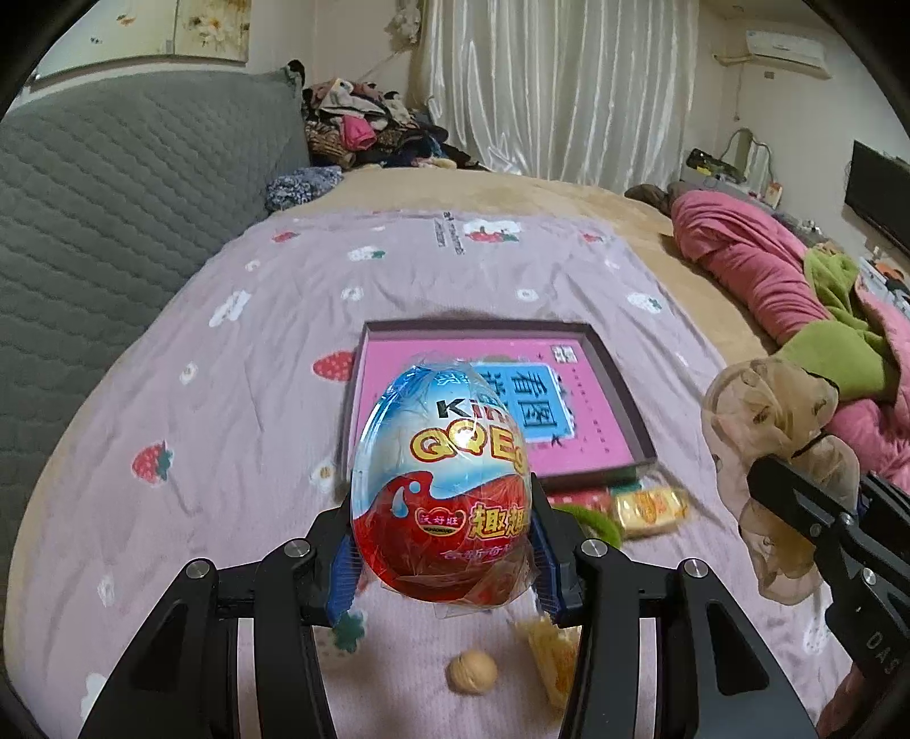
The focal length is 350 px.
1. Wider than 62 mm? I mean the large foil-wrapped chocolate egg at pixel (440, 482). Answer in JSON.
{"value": false}
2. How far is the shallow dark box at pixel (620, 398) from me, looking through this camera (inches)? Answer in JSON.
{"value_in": 14.9}
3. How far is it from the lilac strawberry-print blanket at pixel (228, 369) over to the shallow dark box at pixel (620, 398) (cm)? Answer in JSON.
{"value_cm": 49.1}
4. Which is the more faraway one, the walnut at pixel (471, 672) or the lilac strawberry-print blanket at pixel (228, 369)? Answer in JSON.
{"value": "lilac strawberry-print blanket"}
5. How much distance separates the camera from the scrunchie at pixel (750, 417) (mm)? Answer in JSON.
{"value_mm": 97}
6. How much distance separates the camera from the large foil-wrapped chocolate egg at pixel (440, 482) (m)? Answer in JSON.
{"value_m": 0.078}
